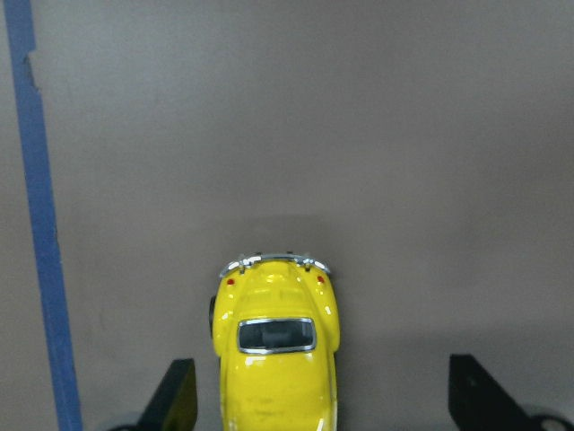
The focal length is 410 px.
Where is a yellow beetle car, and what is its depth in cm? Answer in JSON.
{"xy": [273, 314], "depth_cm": 14.5}
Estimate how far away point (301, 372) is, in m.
0.139
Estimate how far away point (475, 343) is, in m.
0.174
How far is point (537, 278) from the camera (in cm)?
17.2
